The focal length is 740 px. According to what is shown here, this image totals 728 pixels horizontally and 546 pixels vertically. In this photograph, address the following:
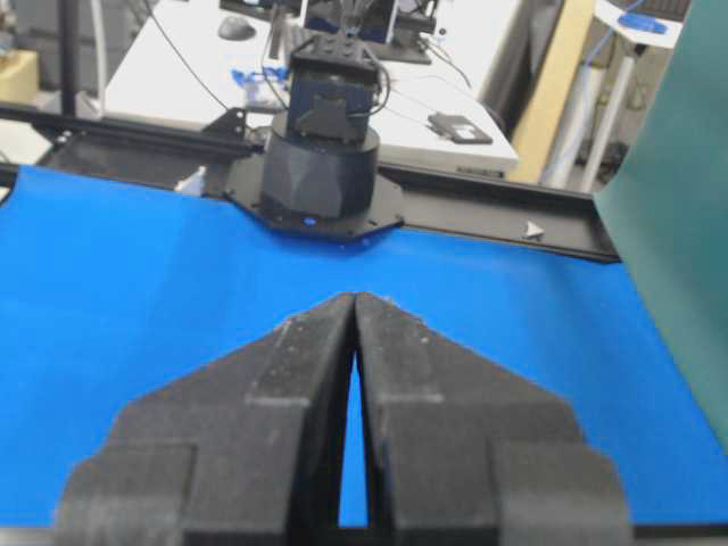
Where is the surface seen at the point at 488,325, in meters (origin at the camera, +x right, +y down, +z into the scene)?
(0.121, 0.040, 0.692)

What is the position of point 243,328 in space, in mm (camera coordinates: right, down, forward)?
(-97, 38, 621)

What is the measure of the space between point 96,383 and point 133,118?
0.605m

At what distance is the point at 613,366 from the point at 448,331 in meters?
0.154

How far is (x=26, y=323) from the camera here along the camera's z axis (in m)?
0.572

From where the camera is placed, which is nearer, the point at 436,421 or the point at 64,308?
the point at 436,421

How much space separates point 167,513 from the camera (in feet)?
0.254

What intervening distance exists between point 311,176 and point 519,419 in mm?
680

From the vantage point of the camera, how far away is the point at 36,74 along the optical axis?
2.663 meters

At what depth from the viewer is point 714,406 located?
0.622 meters

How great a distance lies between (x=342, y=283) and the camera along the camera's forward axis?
0.707 metres

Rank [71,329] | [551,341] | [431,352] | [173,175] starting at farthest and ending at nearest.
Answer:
[173,175], [551,341], [71,329], [431,352]

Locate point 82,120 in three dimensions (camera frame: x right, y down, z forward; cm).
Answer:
(-33.7, -19.9, 90.1)

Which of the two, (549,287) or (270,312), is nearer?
(270,312)

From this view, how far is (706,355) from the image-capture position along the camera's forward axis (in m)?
0.636

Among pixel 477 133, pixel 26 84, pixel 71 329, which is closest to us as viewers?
pixel 71 329

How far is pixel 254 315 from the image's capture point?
0.638 metres

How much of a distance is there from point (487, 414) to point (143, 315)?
55.4cm

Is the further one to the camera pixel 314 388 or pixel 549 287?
pixel 549 287

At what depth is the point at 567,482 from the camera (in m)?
0.078

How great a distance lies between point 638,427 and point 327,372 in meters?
0.563

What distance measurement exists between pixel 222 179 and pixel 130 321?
308 mm

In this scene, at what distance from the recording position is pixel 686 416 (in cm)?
62.9
